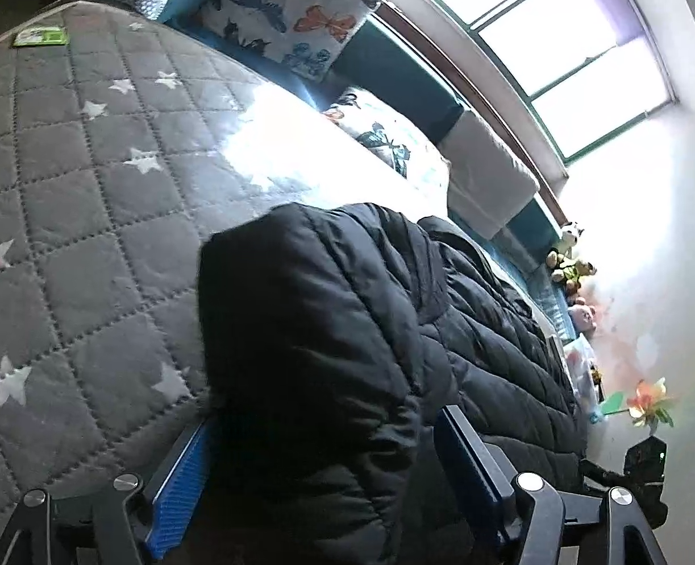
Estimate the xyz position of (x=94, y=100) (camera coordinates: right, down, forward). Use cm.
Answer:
(-21.2, -16.4, 21.1)

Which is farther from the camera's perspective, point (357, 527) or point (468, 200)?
point (468, 200)

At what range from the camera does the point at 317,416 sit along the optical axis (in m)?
0.121

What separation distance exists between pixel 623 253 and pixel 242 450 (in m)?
2.344

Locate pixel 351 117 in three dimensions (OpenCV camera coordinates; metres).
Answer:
(0.021, -0.572, 1.118)

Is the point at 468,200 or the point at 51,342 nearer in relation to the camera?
the point at 51,342

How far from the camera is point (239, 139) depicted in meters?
0.314

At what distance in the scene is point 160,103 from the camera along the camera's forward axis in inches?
10.29

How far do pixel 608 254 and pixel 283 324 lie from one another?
2.337 m

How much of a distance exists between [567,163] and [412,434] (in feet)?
9.744

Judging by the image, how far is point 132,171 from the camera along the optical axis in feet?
0.714

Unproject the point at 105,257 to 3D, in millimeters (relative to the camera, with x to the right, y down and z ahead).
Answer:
(-161, -20, 193)

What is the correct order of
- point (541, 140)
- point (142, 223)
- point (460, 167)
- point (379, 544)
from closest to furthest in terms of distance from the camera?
point (379, 544) < point (142, 223) < point (460, 167) < point (541, 140)

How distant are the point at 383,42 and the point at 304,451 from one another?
1566 mm

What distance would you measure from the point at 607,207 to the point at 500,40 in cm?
130.5

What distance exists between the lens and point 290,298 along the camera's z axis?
0.125 m

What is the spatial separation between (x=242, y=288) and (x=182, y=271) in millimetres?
127

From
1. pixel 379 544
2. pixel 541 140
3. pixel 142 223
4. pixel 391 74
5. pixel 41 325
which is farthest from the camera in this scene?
pixel 541 140

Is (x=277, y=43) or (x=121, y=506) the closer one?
(x=121, y=506)

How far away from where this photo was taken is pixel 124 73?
24.4 cm

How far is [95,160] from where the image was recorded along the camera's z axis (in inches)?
7.96

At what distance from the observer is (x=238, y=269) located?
12.9 centimetres

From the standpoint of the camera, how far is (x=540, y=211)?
1.827 meters
